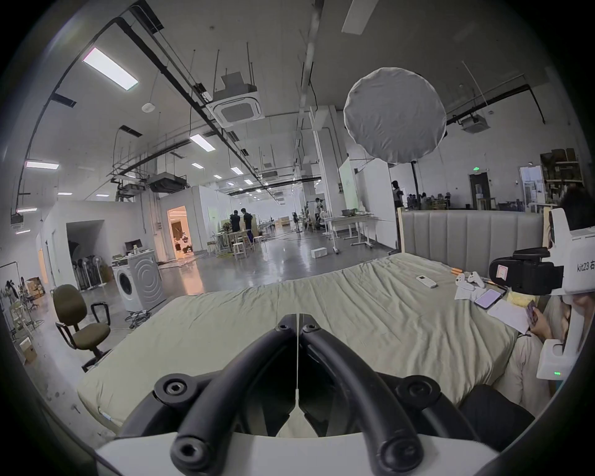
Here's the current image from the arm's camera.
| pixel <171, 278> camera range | 385 centimeters |
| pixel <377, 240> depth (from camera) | 362 centimeters |
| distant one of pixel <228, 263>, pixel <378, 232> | pixel <228, 263> |
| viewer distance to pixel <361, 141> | 130 centimeters |
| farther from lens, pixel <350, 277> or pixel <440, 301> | pixel <350, 277> |
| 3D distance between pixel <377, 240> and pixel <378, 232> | 18 centimeters |
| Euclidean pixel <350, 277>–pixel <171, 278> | 469 centimeters |
